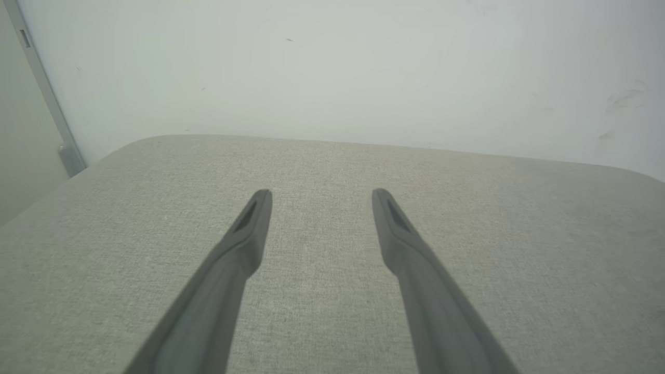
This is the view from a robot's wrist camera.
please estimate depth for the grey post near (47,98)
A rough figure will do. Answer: 64 cm.
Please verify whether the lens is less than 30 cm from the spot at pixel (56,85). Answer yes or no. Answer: no
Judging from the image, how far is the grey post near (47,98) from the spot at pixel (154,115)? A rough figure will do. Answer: Estimated: 29 cm.
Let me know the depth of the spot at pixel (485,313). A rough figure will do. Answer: Around 21 cm.
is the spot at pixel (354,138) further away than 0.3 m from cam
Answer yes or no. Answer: yes
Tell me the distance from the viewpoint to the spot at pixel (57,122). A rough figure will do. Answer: 67 cm.
